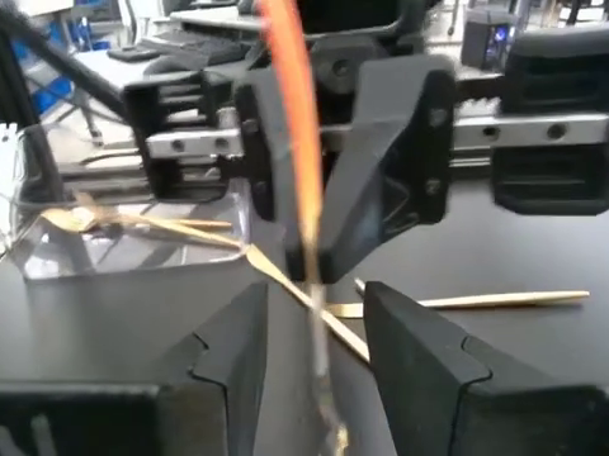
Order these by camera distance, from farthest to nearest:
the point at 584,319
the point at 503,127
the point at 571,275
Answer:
the point at 571,275 > the point at 584,319 > the point at 503,127

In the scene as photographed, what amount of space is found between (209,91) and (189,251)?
27.2 centimetres

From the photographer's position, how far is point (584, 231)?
18.01 inches

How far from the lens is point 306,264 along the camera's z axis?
0.097m

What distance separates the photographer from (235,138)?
17.5cm

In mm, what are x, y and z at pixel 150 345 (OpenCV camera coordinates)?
(-125, 95, 325)

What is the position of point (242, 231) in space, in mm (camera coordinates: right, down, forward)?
(-66, 3, 432)

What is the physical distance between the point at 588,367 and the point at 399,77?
0.946ft

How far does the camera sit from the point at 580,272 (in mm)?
398

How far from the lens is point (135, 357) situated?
31.3cm

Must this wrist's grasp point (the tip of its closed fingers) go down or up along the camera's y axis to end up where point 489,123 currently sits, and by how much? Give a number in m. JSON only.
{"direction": "up", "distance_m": 0.055}

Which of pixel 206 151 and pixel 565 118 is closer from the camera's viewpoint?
pixel 565 118

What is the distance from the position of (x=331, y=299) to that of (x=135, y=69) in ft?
2.601

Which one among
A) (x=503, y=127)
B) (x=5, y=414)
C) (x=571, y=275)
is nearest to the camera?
(x=5, y=414)

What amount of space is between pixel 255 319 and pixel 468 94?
119 mm

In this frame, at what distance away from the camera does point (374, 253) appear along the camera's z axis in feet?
1.383

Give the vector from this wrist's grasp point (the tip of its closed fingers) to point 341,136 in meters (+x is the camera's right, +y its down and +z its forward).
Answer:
(0.010, -0.051, 0.035)

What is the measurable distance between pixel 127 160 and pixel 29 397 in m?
0.605

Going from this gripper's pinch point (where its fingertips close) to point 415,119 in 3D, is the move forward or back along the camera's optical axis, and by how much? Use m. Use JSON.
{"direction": "forward", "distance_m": 0.021}

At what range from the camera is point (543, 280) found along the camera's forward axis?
388mm

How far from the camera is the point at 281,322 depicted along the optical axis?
345 mm

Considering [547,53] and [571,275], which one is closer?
[547,53]

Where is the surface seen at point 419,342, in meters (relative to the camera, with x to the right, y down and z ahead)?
(0.020, 0.020, 0.074)

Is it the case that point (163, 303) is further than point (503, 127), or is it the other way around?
point (163, 303)

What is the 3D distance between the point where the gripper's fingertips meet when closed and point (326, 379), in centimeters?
20.9

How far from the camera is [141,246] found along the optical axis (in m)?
0.411

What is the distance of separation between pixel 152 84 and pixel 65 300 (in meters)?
0.291
